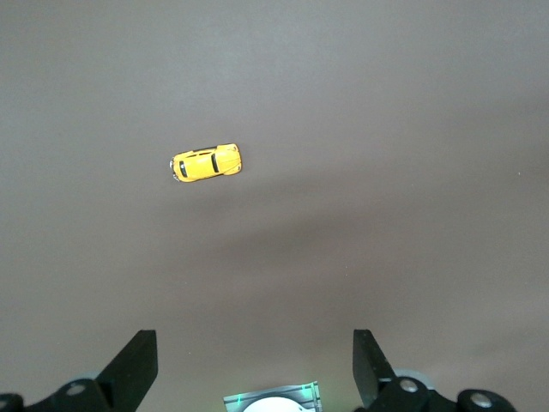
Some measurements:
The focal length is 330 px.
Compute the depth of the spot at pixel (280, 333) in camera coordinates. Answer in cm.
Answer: 63.5
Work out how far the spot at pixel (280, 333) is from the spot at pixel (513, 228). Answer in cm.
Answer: 46.9
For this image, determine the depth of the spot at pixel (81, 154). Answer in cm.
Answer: 52.1
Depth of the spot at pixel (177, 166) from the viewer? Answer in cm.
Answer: 51.6
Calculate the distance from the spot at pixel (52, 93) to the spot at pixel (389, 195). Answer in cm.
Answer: 55.2
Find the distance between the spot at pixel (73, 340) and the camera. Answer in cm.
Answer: 61.7
